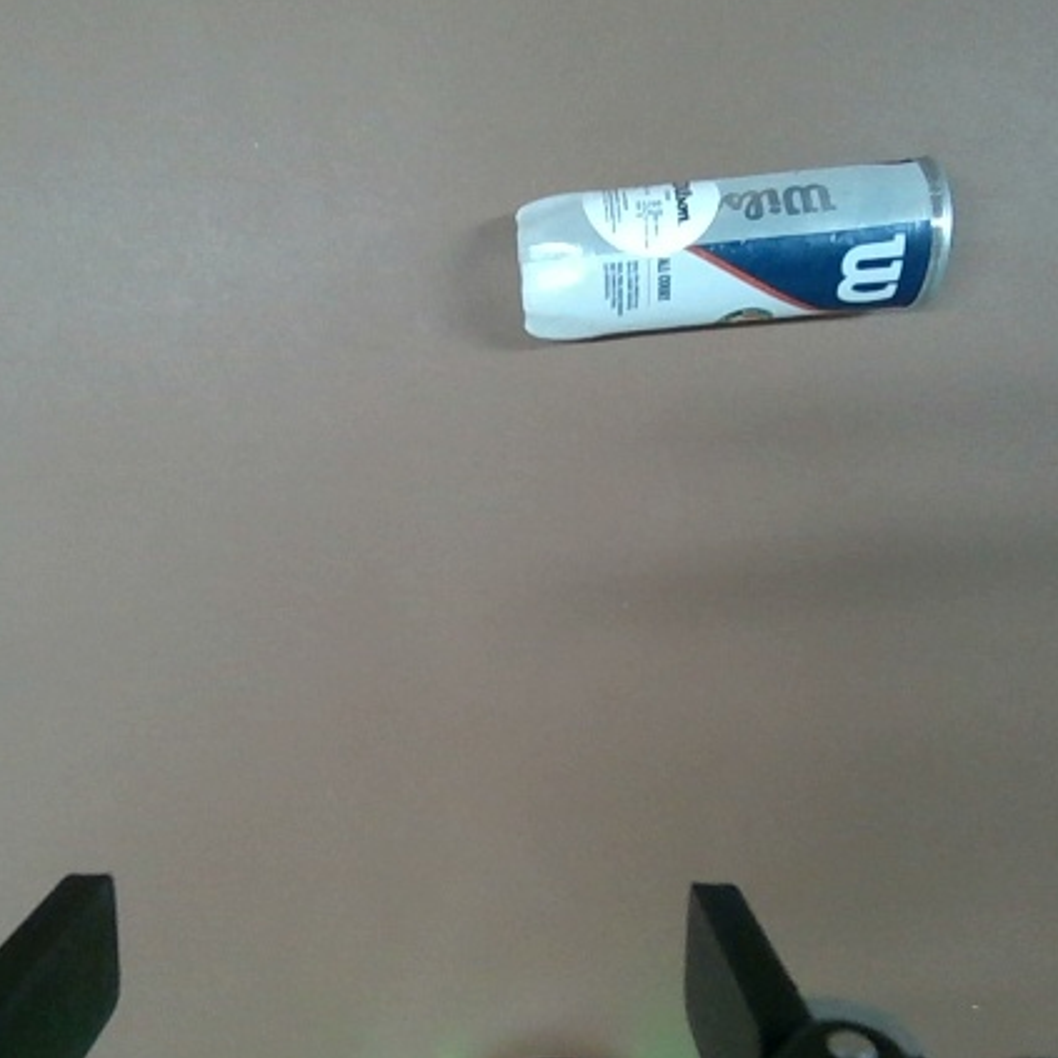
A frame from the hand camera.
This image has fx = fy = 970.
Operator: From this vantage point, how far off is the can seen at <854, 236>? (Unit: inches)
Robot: Its depth is about 18.9 inches.
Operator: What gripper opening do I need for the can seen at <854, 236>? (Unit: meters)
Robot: Around 0.071 meters across.
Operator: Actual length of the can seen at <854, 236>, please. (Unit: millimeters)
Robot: I'd guess 215 millimeters.
